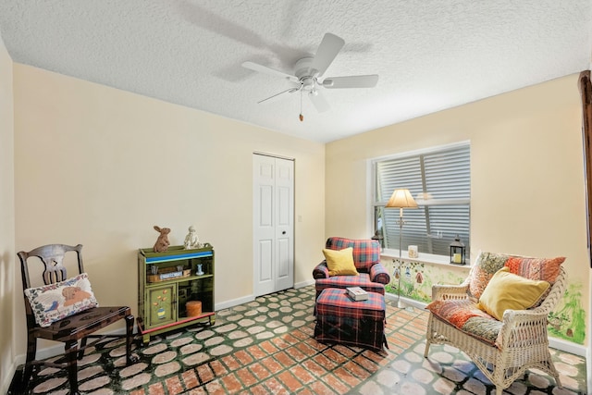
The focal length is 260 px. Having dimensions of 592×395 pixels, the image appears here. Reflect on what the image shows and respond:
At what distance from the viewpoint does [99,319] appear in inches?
77.3

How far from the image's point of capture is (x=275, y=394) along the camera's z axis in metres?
1.83

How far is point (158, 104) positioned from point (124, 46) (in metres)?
1.00

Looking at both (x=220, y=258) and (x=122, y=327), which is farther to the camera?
(x=220, y=258)

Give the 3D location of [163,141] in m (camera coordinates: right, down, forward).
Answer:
(-1.51, -0.63, 2.95)

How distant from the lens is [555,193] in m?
2.43

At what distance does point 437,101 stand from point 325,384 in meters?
3.03

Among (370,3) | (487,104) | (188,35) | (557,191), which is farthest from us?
(487,104)

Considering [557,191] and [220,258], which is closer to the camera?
[557,191]

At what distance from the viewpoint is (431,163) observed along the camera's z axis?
138 inches

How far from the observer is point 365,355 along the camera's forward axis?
229cm

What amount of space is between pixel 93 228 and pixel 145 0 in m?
2.08

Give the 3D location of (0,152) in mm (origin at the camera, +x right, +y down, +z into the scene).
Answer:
(-2125, -326, 1856)

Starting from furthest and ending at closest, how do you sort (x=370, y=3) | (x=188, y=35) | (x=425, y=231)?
(x=425, y=231)
(x=188, y=35)
(x=370, y=3)

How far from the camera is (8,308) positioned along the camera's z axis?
81.2 inches

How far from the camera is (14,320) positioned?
2.16 meters

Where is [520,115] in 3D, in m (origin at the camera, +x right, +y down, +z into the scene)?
(2.29, -0.84, 2.64)

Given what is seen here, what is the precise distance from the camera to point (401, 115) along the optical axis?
338cm

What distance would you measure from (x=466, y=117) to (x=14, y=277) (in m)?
4.72

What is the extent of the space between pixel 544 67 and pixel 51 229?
15.0 ft

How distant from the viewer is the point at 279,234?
4.09m

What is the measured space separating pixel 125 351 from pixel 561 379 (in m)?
3.62

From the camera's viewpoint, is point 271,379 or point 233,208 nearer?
point 271,379
